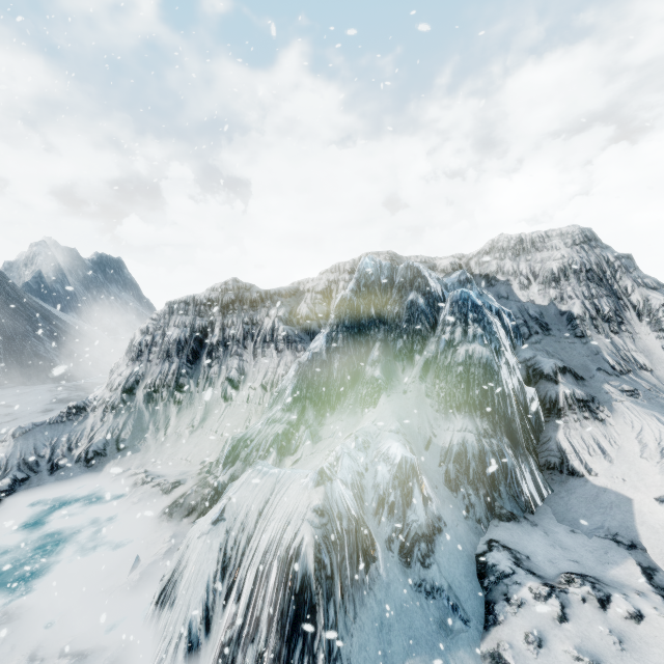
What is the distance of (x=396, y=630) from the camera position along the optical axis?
354 centimetres

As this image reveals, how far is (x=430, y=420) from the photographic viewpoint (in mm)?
6707

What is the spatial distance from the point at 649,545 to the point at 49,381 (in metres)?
32.0

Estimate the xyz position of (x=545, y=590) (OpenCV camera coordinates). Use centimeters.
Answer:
(240, 291, 374)

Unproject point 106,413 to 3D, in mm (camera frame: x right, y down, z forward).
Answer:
(-6977, 2518, 10266)

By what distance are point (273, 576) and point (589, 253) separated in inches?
469

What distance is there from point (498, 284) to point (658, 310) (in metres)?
4.02

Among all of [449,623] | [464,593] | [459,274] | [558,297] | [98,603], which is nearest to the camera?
[449,623]

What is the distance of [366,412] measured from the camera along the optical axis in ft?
23.8

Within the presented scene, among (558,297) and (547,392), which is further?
(558,297)

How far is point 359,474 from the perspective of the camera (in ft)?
17.5

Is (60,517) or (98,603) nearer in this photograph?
(98,603)

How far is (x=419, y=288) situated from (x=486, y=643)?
804 centimetres

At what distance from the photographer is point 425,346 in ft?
28.4

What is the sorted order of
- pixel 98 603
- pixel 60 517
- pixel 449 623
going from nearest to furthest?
1. pixel 449 623
2. pixel 98 603
3. pixel 60 517

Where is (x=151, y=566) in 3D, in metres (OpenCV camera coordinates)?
(-2.81, 3.66, 5.18)

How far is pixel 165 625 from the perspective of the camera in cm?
402

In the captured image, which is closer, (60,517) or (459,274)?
(60,517)

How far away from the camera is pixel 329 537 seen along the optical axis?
379 cm

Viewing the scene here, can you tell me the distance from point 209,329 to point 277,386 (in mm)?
4393

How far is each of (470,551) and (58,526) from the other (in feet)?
25.7

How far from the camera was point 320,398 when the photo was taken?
25.9 ft

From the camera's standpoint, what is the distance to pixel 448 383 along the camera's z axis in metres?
7.30
